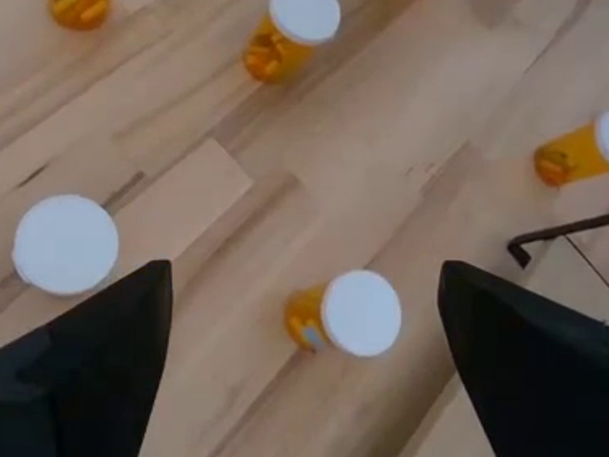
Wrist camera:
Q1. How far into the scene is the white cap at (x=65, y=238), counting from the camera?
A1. ~23.7 cm

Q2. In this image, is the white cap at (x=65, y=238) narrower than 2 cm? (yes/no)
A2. no

